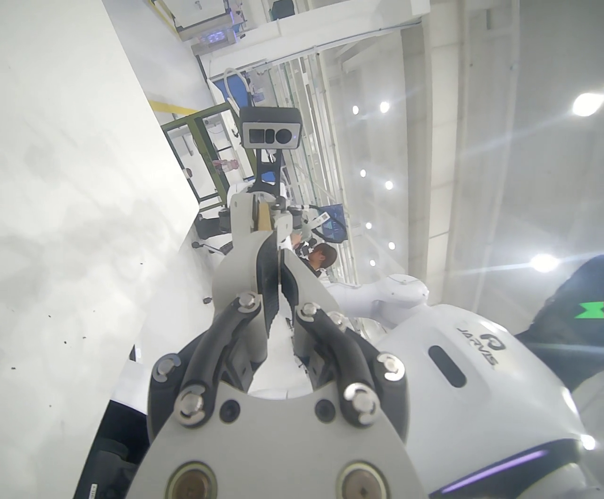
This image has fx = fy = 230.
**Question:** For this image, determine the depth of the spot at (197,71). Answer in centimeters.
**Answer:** ~473.7 cm

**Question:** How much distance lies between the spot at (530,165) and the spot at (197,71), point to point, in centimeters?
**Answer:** ~604.4 cm

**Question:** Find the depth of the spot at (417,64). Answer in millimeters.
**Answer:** ~3263 mm

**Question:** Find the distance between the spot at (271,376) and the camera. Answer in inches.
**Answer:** ~119.1 in

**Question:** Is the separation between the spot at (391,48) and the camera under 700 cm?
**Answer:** yes

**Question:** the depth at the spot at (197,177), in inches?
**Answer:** ~91.1 in

